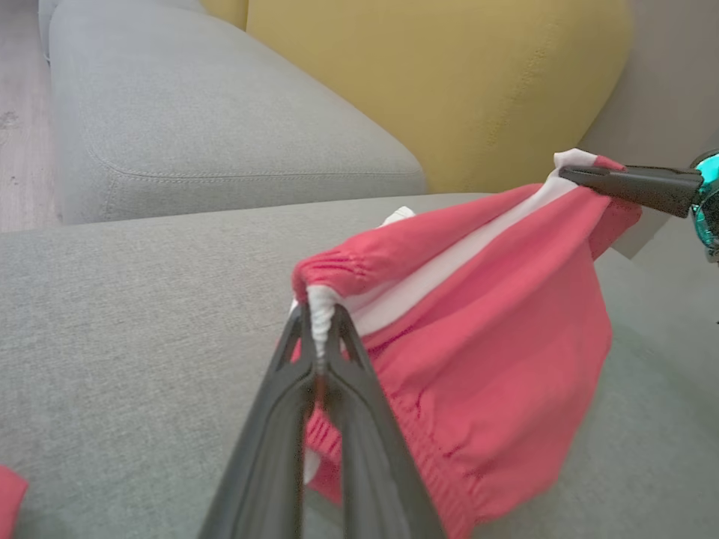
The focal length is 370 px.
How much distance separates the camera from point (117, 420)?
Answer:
14.5 cm
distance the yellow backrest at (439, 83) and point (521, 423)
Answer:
68.6 cm
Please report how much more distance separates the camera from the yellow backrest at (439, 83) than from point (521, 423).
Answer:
54.7 cm
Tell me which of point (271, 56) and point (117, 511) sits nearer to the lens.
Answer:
point (117, 511)
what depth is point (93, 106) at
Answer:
45.8 cm
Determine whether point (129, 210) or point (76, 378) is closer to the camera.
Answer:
point (76, 378)
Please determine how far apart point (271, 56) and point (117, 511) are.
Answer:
101.9 cm
